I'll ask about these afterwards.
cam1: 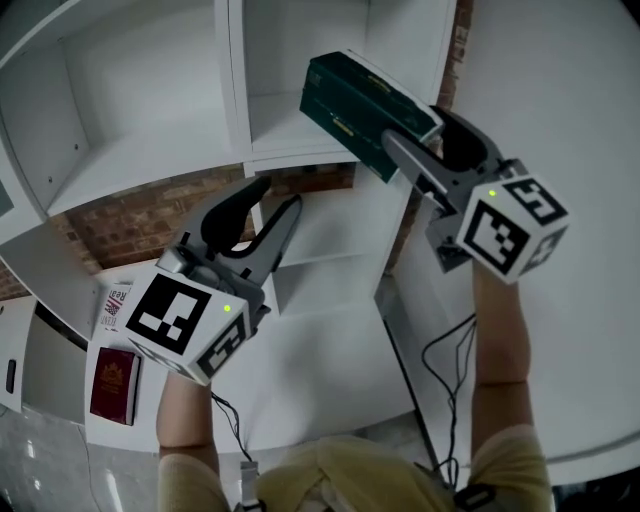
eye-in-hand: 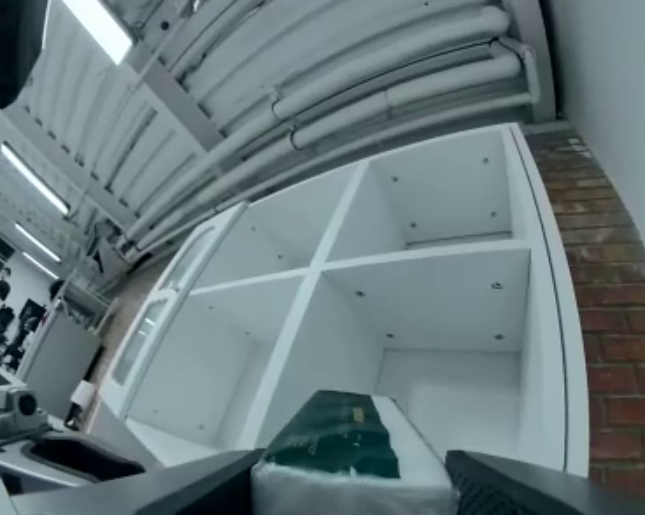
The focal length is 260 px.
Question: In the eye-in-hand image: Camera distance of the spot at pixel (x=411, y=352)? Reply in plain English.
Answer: Maybe 18.0 in.

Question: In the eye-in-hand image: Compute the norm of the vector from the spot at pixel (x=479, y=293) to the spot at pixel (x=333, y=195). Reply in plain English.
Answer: 18.4 in

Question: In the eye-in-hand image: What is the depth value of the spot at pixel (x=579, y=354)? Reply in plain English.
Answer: That's 5.2 in.

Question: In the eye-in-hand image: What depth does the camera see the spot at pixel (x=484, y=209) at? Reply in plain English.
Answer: About 20.7 in.

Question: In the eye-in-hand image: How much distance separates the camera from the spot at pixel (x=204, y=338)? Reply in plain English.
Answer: Close to 24.9 in.

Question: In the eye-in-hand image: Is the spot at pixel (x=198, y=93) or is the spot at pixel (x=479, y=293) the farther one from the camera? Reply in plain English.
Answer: The spot at pixel (x=198, y=93), it's more distant.

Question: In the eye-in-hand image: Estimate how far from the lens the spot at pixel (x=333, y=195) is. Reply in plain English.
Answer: About 26.8 in from the camera.

